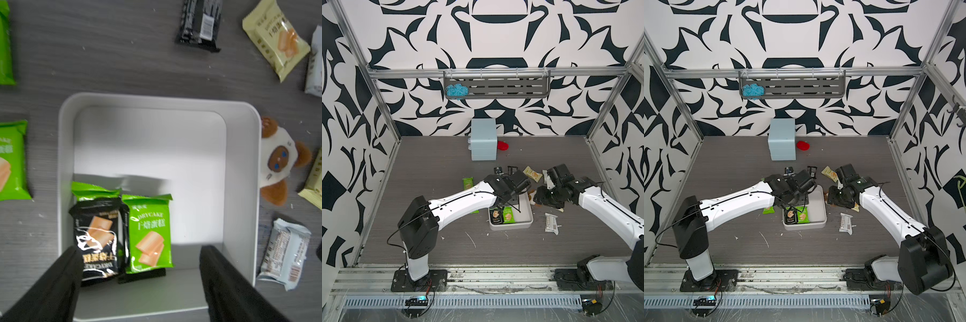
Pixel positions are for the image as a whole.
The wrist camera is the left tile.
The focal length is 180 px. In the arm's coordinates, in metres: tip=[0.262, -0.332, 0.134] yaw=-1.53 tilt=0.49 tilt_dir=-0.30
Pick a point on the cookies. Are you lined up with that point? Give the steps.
Cookies: pixel (98, 239)
Going straight down, the gripper lands at: (120, 211)
Offset right in the image ≈ -0.021 m
Offset up in the image ≈ -0.024 m
Image right, in the arm's axes = (cos(yaw), sin(yaw)) = (cos(-1.53), sin(-1.53)) = (0.041, -0.999)
Image up, in the arm's axes = (-sin(yaw), cos(yaw)) = (0.999, 0.041)
Move = offset right × image right + offset up × image up = -0.021 × (0.041, -0.999) + (-0.024) × (0.999, 0.041) = (-0.025, 0.020) m
New position = tip + move = (0.262, -0.332) + (-0.025, 0.020) = (0.237, -0.312) m
Length of the move = √((-0.025)² + 0.020²) = 0.032 m
Lined up (within 0.02 m)? 0.032 ≥ 0.02, so no
